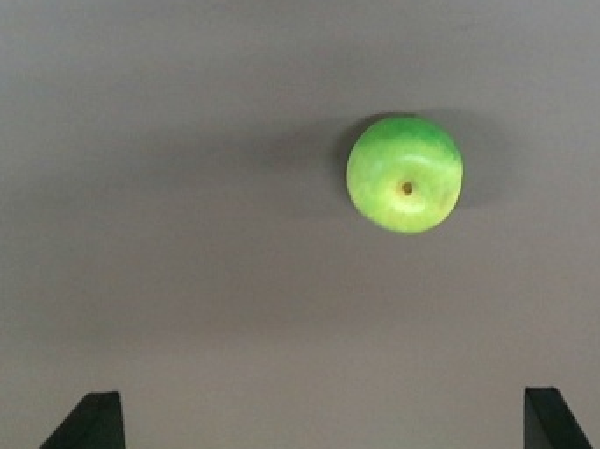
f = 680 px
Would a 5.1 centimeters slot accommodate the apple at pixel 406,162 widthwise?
no
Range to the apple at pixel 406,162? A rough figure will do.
18 inches
